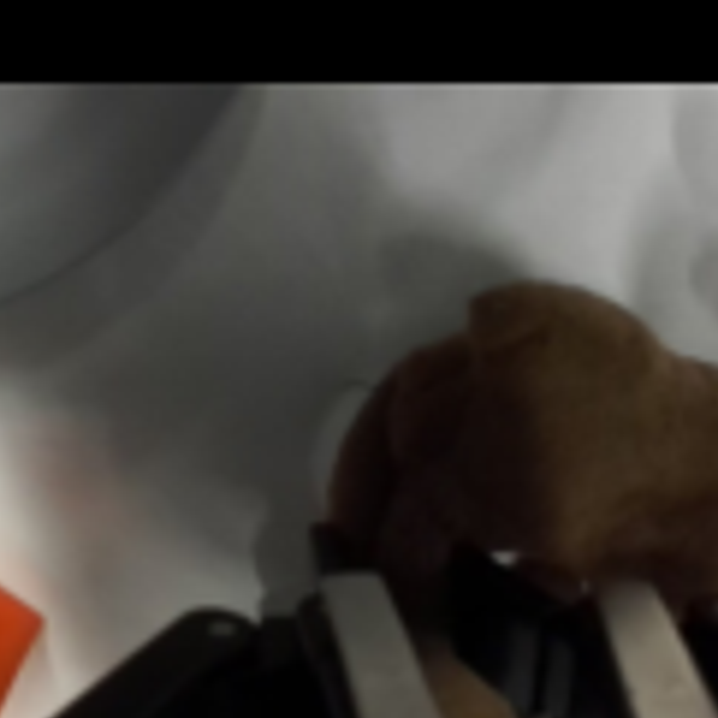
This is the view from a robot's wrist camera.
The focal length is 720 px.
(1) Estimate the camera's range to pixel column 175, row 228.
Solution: Approx. 0.183 metres
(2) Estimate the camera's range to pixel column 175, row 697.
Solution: Approx. 0.088 metres
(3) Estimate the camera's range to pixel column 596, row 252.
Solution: Approx. 0.208 metres
